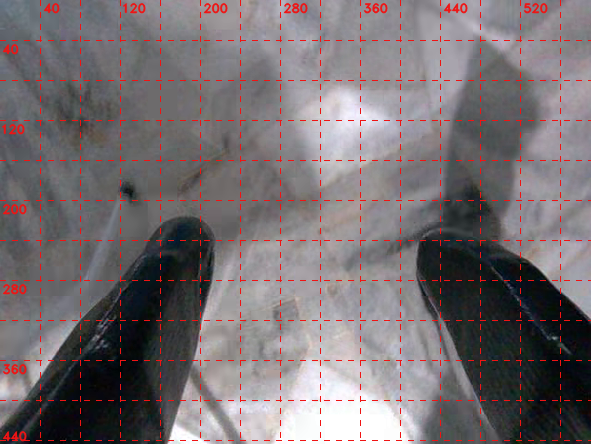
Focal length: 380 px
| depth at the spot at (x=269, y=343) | 0.70 meters |
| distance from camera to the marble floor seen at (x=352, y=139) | 0.67 meters |
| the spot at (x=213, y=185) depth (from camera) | 0.73 meters |
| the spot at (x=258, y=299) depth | 0.70 meters |
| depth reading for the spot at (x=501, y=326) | 0.07 meters |
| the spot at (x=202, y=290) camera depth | 0.09 meters |
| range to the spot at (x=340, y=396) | 0.67 meters |
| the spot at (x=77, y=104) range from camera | 0.84 meters |
